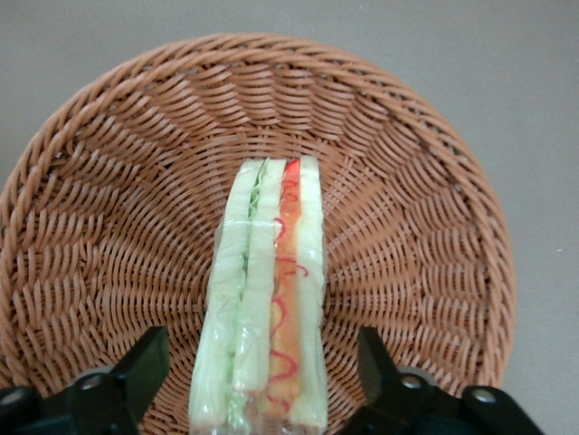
Input: Look at the round wicker basket near 109,181: is the sandwich near 267,298 to its left or its right in the photo?
Output: right
Input: In image coordinates, must the round wicker basket near 109,181 move up or down to reach the sandwich near 267,298?
Output: down
Input: moving the gripper 2 inches forward: do the fingertips end up short of the round wicker basket near 109,181? Yes or no?
Output: Yes
Input: With respect to the camera, is the round wicker basket near 109,181 moved farther or closer when it's brought to the sandwich near 267,298?
Output: closer
